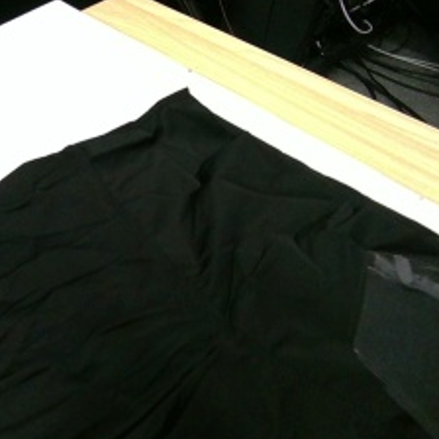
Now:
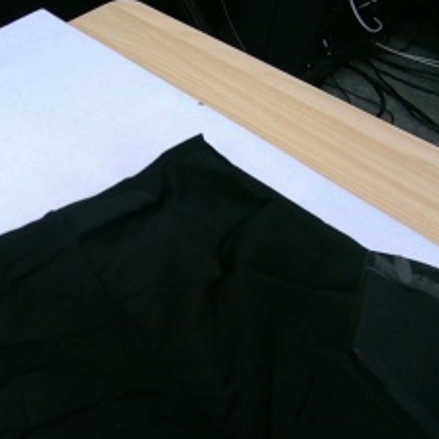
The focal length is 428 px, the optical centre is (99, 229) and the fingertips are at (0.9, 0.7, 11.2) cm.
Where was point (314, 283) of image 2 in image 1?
[270, 191]
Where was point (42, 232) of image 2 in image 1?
[62, 157]
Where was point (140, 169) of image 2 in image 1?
[138, 116]
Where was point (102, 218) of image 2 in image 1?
[110, 147]
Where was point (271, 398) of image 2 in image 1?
[233, 262]
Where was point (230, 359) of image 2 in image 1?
[204, 239]
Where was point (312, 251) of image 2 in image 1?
[270, 169]
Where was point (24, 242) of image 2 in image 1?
[49, 164]
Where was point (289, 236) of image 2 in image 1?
[251, 159]
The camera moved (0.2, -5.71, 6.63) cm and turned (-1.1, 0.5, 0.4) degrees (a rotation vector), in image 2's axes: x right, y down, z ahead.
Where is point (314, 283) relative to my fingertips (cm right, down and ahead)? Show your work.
Same point in image 1: (270, 191)
Lens distortion: small
Corrected for the turn = (270, 191) rotated by (1.1, -0.5, -0.4) degrees = (266, 182)
Shift in y = 182 - 283 = -101 px
Pixels from centre = 182 - 229 = -47 px
Depth = (focal length * move down - pixels from centre * move ahead) / shift = (428 * (-5.71) - (-47) * 6.63) / (-101) = (-2443.88 - (-311.61)) / (-101) = -2132.27 / (-101) = 21.1 cm
Right of the camera = (x - centre x) * depth / focal length = (314 - 99) * 21.1 / 428 = 10.6 cm
Down from the camera = (y - centre y) * depth / focal length = (283 - 229) * 21.1 / 428 = 2.7 cm
From the fingertips = (right, down, depth) - fingertips = (10.6, 2.7, 21.1) - (0.9, 0.7, 11.2) = (9.7, 2.0, 9.9) cm
Would the fingertips close on that exact spot? no
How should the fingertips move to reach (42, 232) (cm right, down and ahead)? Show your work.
Same point in image 1: (62, 157)
Lens distortion: small
Corrected for the turn = (62, 157) rotated by (1.1, -0.5, -0.4) degrees = (58, 149)
Shift in y = 149 - 232 = -83 px
Pixels from centre = 149 - 229 = -80 px
Depth = (focal length * move down - pixels from centre * move ahead) / shift = (428 * (-5.71) - (-80) * 6.63) / (-83) = (-2443.88 - (-530.4)) / (-83) = -1913.48 / (-83) = 23.1 cm
Right of the camera = (x - centre x) * depth / focal length = (42 - 99) * 23.1 / 428 = -3.1 cm
Down from the camera = (y - centre y) * depth / focal length = (232 - 229) * 23.1 / 428 = 0.2 cm
From the fingertips = (right, down, depth) - fingertips = (-3.1, 0.2, 23.1) - (0.9, 0.7, 11.2) = (-4.0, -0.5, 11.9) cm
Would the fingertips close on that exact spot? no
